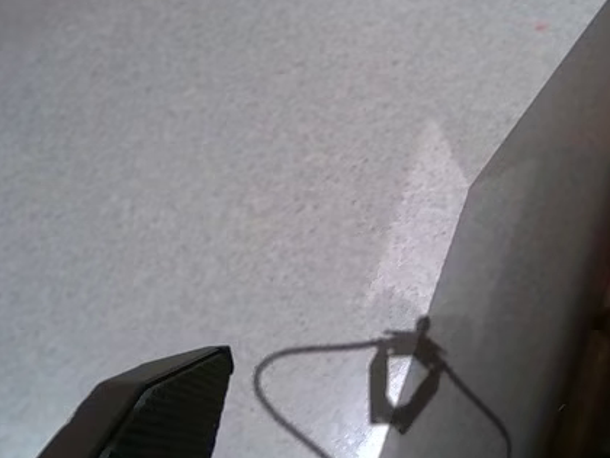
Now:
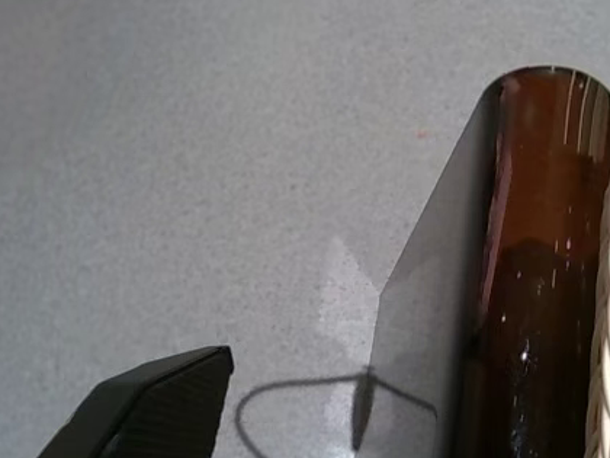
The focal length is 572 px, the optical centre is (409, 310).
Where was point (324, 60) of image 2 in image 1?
out of view
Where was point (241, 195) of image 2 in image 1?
[340, 62]
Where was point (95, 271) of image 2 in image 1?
[181, 117]
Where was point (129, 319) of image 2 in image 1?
[209, 171]
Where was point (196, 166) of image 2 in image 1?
[298, 25]
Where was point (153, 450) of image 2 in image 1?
on the gripper
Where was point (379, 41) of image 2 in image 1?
out of view
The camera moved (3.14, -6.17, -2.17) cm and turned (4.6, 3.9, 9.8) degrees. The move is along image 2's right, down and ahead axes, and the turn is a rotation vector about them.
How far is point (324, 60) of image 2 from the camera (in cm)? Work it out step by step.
Match in image 1: out of view, so can't triangulate
Estimated depth ≈ 62.7 cm
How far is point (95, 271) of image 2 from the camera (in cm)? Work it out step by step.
Match in image 1: (181, 117)
Lens distortion: small
Corrected for the turn = (181, 117) rotated by (-4.6, -3.9, -9.8) degrees = (114, 206)
Disparity in y = 206 - 271 = -65 px
Pixels from centre = 206 - 310 = -104 px
Depth = (focal length · move down - pixels from centre · move ahead) / disparity = (572 · (-6.17) - (-104) · (-2.17)) / (-65) = (-3529.24 - 225.68) / (-65) = -3754.92 / (-65) = 57.8 cm
